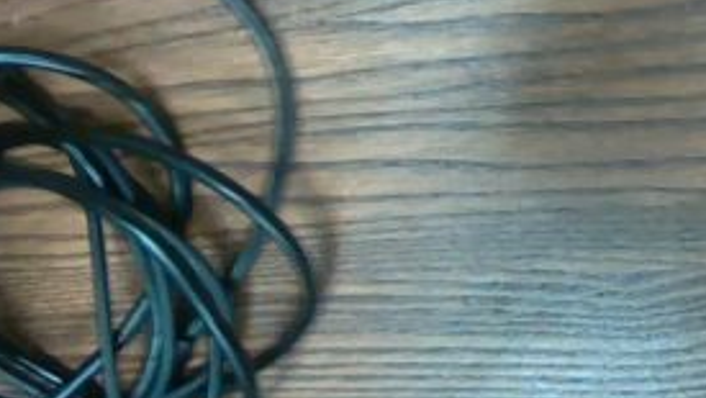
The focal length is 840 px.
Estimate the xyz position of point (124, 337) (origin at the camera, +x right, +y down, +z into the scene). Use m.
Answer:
(-0.066, 0.041, 0.251)

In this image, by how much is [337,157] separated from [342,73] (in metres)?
0.022

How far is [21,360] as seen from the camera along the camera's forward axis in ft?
0.878

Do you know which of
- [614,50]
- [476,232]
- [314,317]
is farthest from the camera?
[314,317]

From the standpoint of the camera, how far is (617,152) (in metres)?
0.197

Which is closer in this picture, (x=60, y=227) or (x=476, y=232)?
(x=476, y=232)

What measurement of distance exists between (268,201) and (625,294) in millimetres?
98

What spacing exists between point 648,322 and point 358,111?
0.092 m

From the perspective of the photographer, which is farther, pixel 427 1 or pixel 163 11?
pixel 163 11

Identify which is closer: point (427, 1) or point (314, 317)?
point (427, 1)

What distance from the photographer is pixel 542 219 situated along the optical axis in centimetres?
20.8

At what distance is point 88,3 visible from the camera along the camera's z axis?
0.734 feet

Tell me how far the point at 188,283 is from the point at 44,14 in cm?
8.0

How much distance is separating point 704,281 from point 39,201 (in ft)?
0.608

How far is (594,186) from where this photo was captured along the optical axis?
0.662 ft

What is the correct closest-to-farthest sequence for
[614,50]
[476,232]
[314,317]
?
[614,50] → [476,232] → [314,317]

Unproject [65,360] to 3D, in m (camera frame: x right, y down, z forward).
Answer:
(-0.089, 0.050, 0.267)

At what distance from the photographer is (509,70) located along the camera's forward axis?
199 mm

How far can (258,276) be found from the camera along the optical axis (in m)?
0.238

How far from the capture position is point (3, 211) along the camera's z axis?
0.254m

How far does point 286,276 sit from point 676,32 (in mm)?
121

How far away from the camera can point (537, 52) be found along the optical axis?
19.5 centimetres

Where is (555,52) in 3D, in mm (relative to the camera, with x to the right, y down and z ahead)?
(48, -35, 194)
